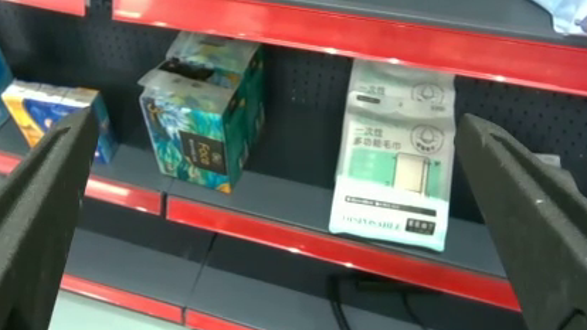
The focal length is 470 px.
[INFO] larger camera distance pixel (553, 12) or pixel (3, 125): pixel (3, 125)
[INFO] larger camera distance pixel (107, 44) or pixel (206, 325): pixel (206, 325)
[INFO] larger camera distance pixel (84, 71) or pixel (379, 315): pixel (379, 315)
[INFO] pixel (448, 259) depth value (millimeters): 722
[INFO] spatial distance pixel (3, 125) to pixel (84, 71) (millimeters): 175
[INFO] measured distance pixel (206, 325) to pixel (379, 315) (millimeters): 370
